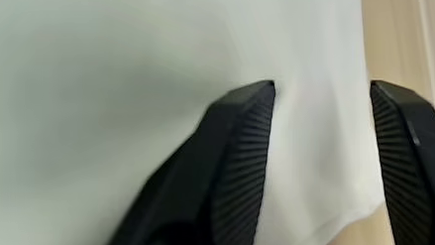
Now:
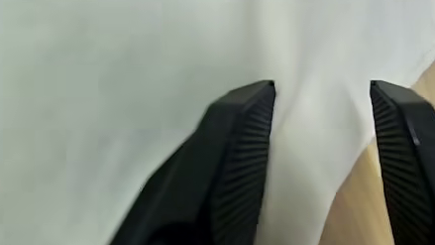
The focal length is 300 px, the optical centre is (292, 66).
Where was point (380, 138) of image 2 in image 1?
on the gripper
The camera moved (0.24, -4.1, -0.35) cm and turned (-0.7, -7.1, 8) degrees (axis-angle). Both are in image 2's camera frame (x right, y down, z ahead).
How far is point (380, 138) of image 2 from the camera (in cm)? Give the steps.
In image 1: it moves with the camera, so can't triangulate
Estimated depth ≈ 8.3 cm
